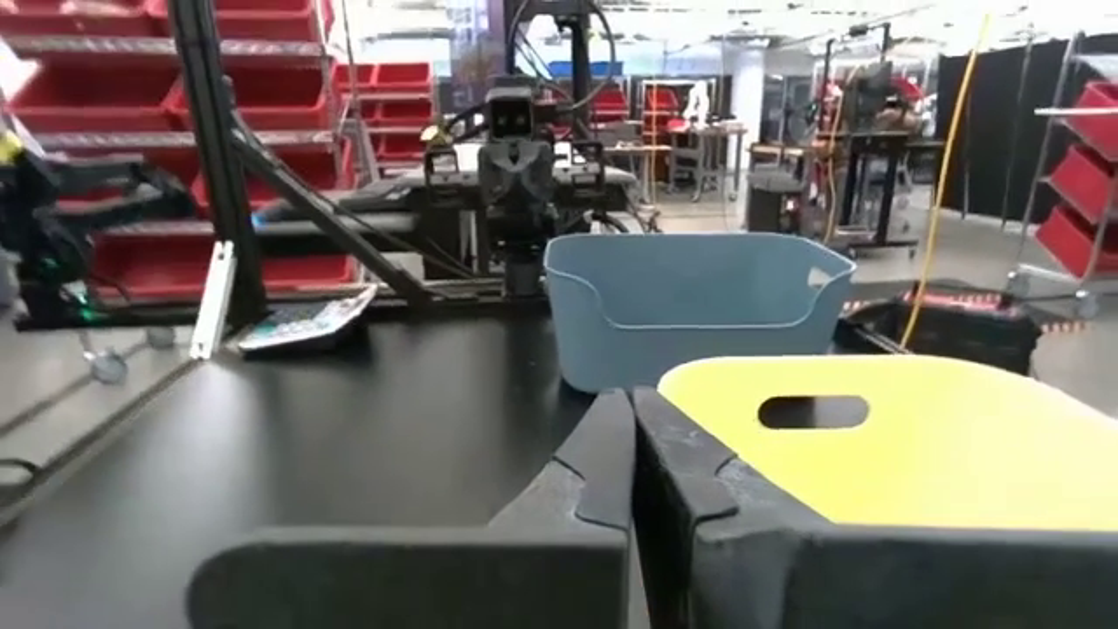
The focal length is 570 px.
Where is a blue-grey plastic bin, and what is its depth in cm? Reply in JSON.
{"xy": [669, 299], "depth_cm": 68.0}
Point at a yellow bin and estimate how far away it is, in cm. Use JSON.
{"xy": [975, 451], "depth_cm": 31.1}
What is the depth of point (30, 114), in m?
2.29
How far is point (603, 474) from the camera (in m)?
0.07
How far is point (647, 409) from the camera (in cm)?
9.3
